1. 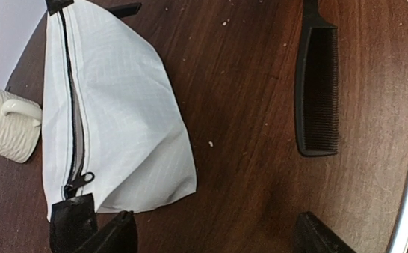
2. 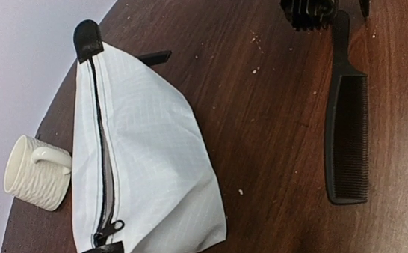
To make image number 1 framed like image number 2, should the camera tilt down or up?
Up.
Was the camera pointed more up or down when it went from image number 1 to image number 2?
Up.
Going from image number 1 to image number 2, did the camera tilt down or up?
Up.
